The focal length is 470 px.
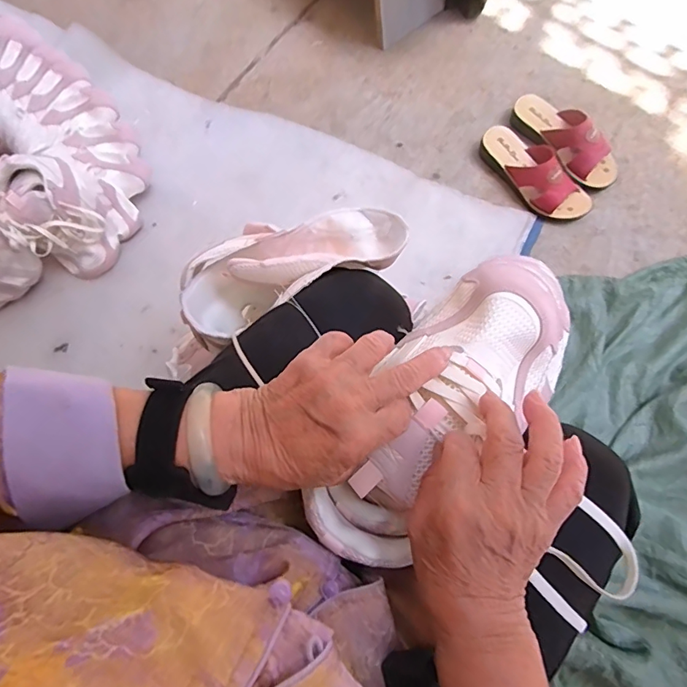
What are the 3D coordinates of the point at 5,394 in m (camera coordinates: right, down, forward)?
(-0.175, 0.027, 0.245)

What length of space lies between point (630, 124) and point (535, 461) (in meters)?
0.934

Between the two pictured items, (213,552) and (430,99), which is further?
(430,99)

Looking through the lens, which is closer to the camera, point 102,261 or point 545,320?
point 545,320

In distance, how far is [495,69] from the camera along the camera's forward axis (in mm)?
970

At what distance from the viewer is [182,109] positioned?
0.933 m

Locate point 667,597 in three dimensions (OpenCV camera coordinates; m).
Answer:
(0.440, 0.344, 0.639)

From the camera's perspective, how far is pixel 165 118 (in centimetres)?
92.3

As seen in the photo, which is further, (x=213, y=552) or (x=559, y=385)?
(x=559, y=385)

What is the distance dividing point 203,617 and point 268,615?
2.7cm

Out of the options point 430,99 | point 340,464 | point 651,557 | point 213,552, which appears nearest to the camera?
point 340,464

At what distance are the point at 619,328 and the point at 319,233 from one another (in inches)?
22.68

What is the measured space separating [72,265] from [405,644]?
2.680 ft

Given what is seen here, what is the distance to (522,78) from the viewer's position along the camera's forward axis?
96.3cm

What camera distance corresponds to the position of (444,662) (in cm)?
25.5

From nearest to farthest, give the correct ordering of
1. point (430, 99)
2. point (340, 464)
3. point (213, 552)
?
point (340, 464) → point (213, 552) → point (430, 99)

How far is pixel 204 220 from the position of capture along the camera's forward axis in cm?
89.8

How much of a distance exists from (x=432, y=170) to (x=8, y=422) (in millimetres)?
829

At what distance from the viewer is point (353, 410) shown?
10.51 inches

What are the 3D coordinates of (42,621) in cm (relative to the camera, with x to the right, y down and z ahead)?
(-11.9, 11.0, 18.6)

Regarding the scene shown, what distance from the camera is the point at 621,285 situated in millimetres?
800

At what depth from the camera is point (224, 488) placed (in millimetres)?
279

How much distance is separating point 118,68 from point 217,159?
0.897 feet
